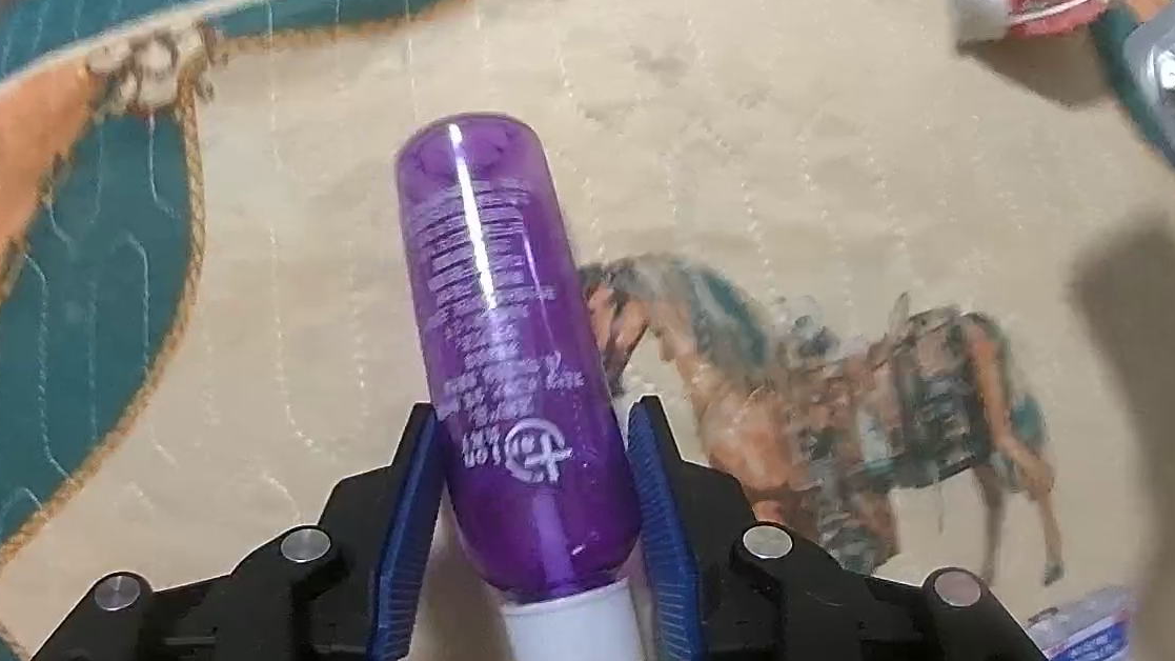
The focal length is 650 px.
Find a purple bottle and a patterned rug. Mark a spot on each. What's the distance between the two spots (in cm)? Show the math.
Purple bottle: at (537, 481), depth ~ 9.5 cm
Patterned rug: at (168, 311), depth ~ 14.1 cm
Difference in the image plane ~ 9.4 cm
Depth difference = 14.1 - 9.5 = 4.6 cm
Straight-line distance = sqrt(difference in the image plane**2 + depth difference**2) = sqrt(9.4**2 + 4.6**2) = 10.5 cm
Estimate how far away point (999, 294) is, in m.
0.138
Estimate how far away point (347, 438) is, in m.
0.133
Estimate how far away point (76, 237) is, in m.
0.147
